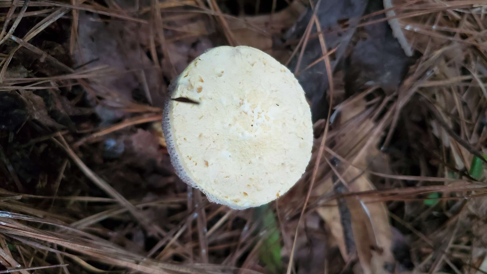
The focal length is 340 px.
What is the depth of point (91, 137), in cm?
13.4
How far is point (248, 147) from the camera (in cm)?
10.3
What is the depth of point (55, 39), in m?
0.127
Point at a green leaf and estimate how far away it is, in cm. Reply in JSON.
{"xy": [269, 240], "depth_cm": 14.7}
